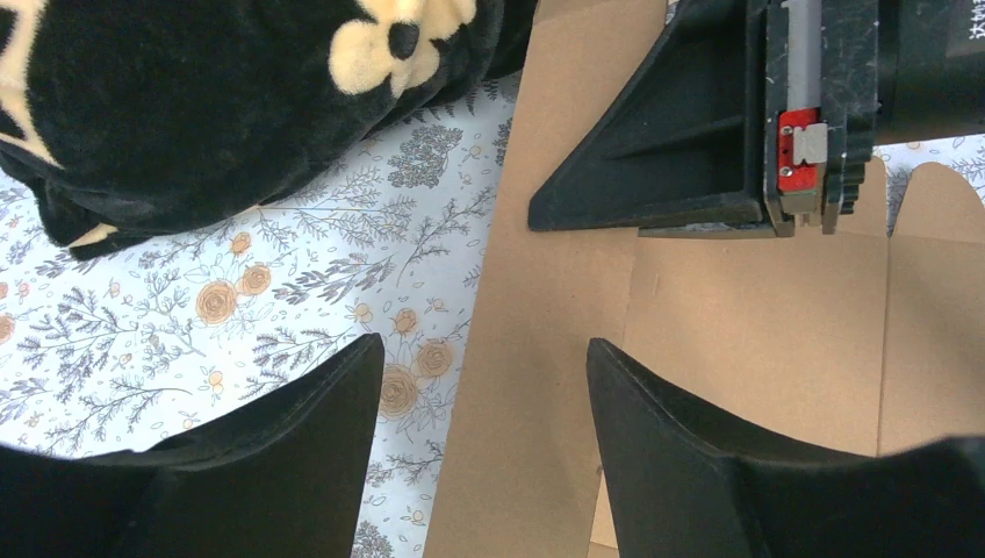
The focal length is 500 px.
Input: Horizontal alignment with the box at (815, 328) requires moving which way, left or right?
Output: right
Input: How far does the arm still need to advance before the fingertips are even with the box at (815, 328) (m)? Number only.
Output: 0.121
